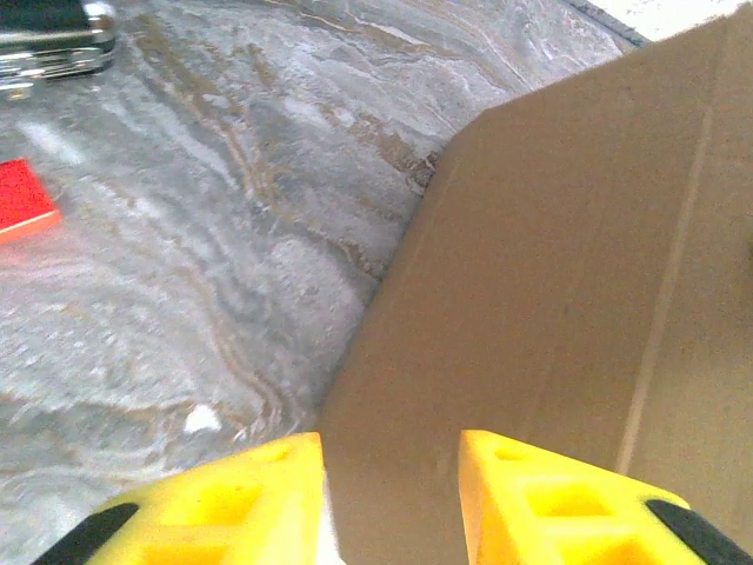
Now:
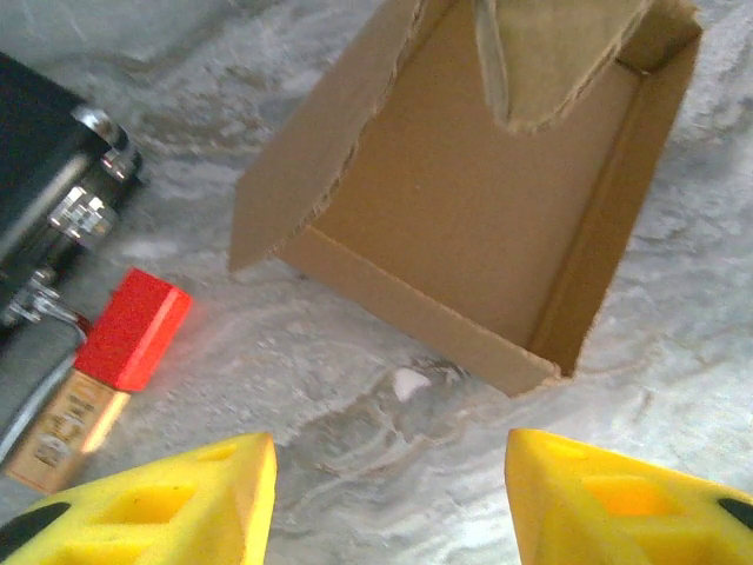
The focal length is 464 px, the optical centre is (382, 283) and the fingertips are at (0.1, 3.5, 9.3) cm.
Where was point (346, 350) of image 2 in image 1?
[170, 360]
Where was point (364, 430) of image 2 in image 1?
[134, 438]
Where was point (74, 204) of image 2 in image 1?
[11, 61]
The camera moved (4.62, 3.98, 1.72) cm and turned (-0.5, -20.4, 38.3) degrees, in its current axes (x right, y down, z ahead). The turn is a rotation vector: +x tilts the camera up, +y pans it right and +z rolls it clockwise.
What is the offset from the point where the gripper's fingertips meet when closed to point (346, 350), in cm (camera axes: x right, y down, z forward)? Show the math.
Same point in image 1: (170, 360)
Lens distortion: small
With the camera's turn undone = (170, 360) rotated by (0.5, 20.4, -38.3) degrees = (421, 407)
Parallax in x = 421 - 346 = 75 px
Pixels from centre = 421 - 382 = 39 px
Depth = (focal length * move right - pixels from centre * move ahead) / parallax = (464 * 4.62 - 39 * 1.72) / 75 = (2143.68 - 67.08) / 75 = 2076.6 / 75 = 27.7 cm
Right of the camera = (x - centre x) * depth / focal length = (346 - 382) * 27.7 / 464 = -2.1 cm
Down from the camera = (y - centre y) * depth / focal length = (350 - 283) * 27.7 / 464 = 4.0 cm
Offset = (right, down, depth) - fingertips = (-2.1, 4.0, 27.7) - (0.1, 3.5, 9.3) = (-2.2, 0.5, 18.4) cm
If I closed now, would that point be between the fingertips? no
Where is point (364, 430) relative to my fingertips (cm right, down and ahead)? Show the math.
Same point in image 1: (134, 438)
Lens distortion: small
With the camera's turn undone = (134, 438) rotated by (0.5, 20.4, -38.3) degrees = (440, 483)
Parallax in x = 440 - 364 = 76 px
Pixels from centre = 440 - 382 = 58 px
Depth = (focal length * move right - pixels from centre * move ahead) / parallax = (464 * 4.62 - 58 * 1.72) / 76 = (2143.68 - 99.76) / 76 = 2043.92 / 76 = 26.9 cm
Right of the camera = (x - centre x) * depth / focal length = (364 - 382) * 26.9 / 464 = -1.0 cm
Down from the camera = (y - centre y) * depth / focal length = (430 - 283) * 26.9 / 464 = 8.5 cm
Offset = (right, down, depth) - fingertips = (-1.0, 8.5, 26.9) - (0.1, 3.5, 9.3) = (-1.1, 5.0, 17.6) cm
If I closed now, would that point be between the fingertips? no
